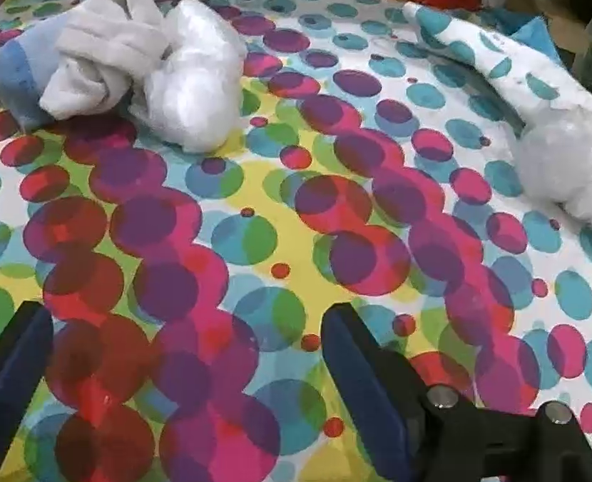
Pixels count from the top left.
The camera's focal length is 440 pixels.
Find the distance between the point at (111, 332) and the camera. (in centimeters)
13.4 cm
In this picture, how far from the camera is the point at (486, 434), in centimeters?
7.7 cm
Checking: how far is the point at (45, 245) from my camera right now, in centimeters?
14.9 cm
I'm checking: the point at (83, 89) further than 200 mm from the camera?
no
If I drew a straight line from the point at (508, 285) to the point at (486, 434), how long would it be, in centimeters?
10.3 cm
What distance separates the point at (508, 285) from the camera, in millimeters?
165 mm
